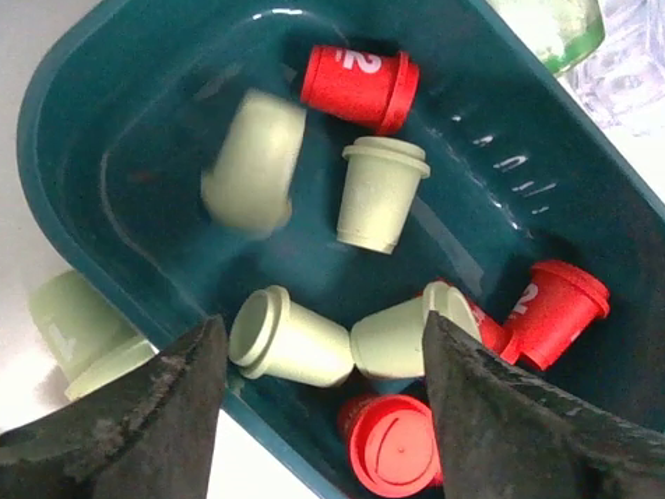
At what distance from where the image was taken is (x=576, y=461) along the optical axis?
0.07 m

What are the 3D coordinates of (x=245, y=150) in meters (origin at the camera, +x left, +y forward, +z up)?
(0.031, 0.192, 0.035)

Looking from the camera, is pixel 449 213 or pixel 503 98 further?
pixel 449 213

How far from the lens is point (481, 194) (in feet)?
0.85

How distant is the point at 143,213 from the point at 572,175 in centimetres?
17.3

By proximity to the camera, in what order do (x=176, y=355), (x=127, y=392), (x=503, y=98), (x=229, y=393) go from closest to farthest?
(x=127, y=392) < (x=176, y=355) < (x=229, y=393) < (x=503, y=98)

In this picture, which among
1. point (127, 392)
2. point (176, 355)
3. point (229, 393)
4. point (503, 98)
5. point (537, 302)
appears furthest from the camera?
point (537, 302)

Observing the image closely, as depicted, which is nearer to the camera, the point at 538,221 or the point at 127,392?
the point at 127,392

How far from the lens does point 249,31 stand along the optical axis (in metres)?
0.23

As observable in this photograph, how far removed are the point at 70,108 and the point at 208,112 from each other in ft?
0.22

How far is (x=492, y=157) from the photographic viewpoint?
0.25 meters

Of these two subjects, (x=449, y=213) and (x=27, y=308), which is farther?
(x=449, y=213)

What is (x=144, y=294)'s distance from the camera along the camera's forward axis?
17.9 cm

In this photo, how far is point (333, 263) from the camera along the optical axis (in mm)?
236

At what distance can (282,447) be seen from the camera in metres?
0.16

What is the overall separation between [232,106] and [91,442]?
0.18 meters

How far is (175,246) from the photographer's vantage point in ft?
0.71

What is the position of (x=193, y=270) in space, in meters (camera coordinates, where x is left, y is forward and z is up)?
(0.056, 0.217, -0.008)

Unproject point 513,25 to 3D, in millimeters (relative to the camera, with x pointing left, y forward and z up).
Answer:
(-67, 207, 83)

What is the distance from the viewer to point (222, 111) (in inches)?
8.82

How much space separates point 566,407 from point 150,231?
17.0 cm

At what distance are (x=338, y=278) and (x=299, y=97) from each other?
8.0 centimetres

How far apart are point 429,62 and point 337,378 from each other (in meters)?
0.14
